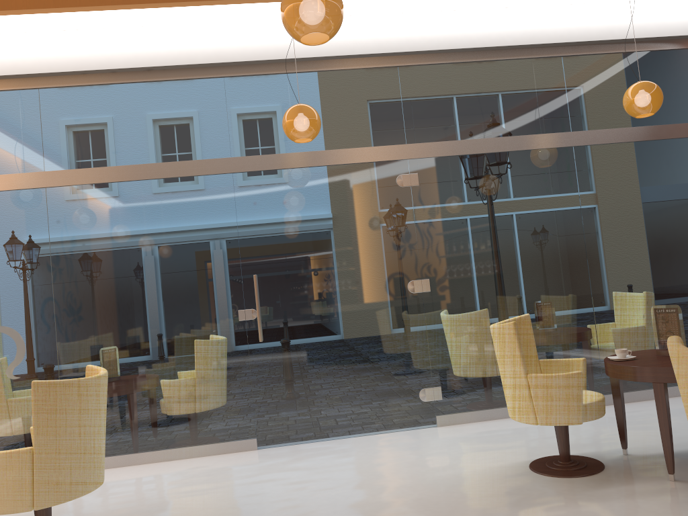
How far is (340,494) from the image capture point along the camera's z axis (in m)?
3.90

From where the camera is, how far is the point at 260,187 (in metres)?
5.46

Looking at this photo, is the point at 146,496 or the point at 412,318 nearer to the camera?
the point at 146,496

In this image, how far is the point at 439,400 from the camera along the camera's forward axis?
549 cm

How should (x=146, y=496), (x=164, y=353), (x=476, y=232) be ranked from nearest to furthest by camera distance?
(x=146, y=496), (x=164, y=353), (x=476, y=232)

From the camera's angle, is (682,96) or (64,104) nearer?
(64,104)

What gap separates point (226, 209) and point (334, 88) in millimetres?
1530

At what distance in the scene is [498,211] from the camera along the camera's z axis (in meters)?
5.67

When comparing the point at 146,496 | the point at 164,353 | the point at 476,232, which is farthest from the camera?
the point at 476,232

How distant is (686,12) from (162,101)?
5.17m

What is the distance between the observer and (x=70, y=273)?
524 cm

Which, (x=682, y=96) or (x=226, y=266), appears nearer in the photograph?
(x=226, y=266)

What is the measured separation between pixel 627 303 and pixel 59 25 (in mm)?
5786

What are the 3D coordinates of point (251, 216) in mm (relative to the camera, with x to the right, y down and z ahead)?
(-843, -377, 5434)

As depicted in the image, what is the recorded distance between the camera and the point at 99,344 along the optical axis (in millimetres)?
5226

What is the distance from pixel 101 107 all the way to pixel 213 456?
10.7ft

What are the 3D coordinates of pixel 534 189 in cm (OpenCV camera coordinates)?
(183, -66, 572)

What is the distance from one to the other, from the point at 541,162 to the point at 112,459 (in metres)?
4.77

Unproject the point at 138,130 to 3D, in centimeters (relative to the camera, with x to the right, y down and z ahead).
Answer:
(-186, -116, 539)

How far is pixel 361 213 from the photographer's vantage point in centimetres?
554

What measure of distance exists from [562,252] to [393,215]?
1674 millimetres

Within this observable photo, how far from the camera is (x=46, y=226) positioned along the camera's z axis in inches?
207

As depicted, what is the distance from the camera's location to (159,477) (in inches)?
186
